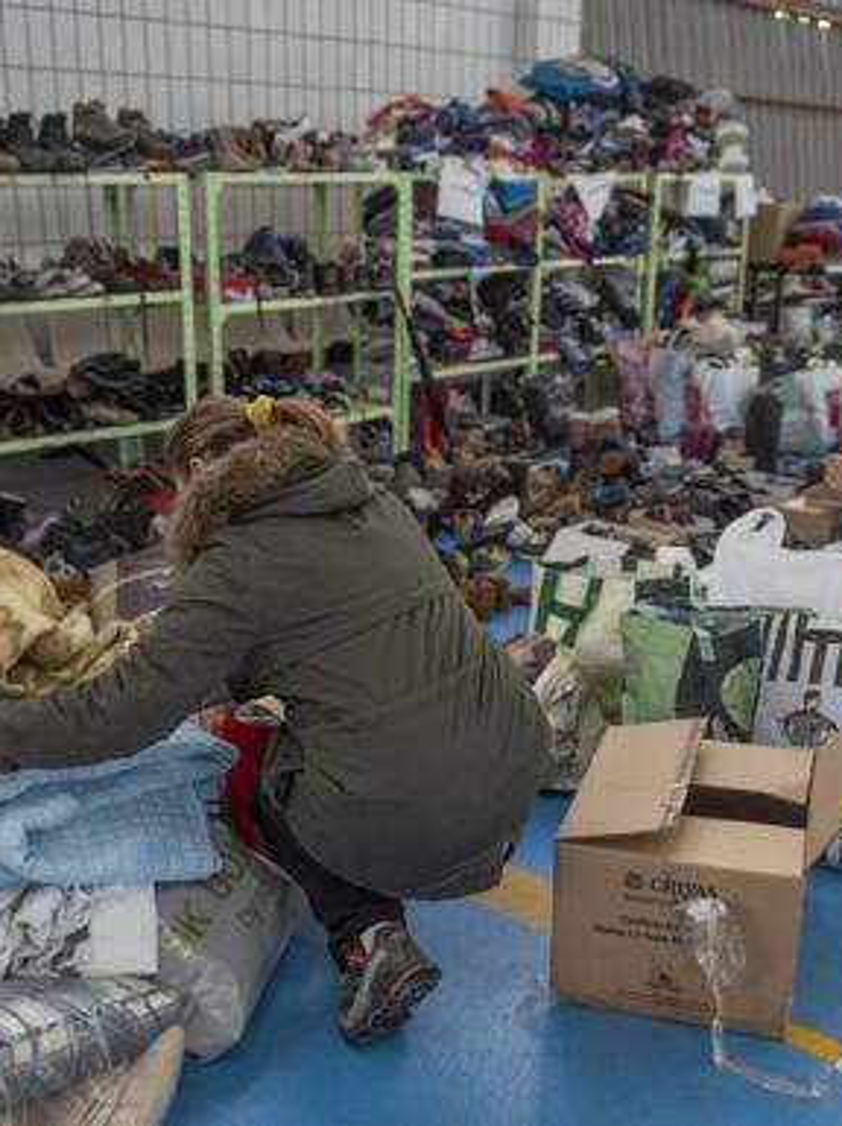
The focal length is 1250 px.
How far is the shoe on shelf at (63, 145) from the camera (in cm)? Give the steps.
Edges: (51, 112), (70, 172)
Real span ≈ 22.8 cm
Span in the image = √((70 − 51)² + (172 − 112)²) = 63 px
Depth = focal length × real span / span in the image = 1250 × 22.8 / 63 = 452.4 cm
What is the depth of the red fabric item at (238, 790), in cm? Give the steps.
Edges: (249, 704), (246, 847)
Real span ≈ 28.7 cm
Span in the image = √((249 − 246)² + (847 − 704)²) = 143 px
Depth = focal length × real span / span in the image = 1250 × 28.7 / 143 = 250.9 cm
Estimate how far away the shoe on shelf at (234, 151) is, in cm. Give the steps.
Edges: (208, 153), (259, 153)
Real span ≈ 20.8 cm
Span in the image = 259 − 208 = 51 px
Depth = focal length × real span / span in the image = 1250 × 20.8 / 51 = 509.8 cm
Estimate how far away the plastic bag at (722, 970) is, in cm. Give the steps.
Edges: (687, 899), (803, 1099)
Real span ≈ 39.7 cm
Span in the image = √((803 − 687)² + (1099 − 899)²) = 231 px
Depth = focal length × real span / span in the image = 1250 × 39.7 / 231 = 214.8 cm
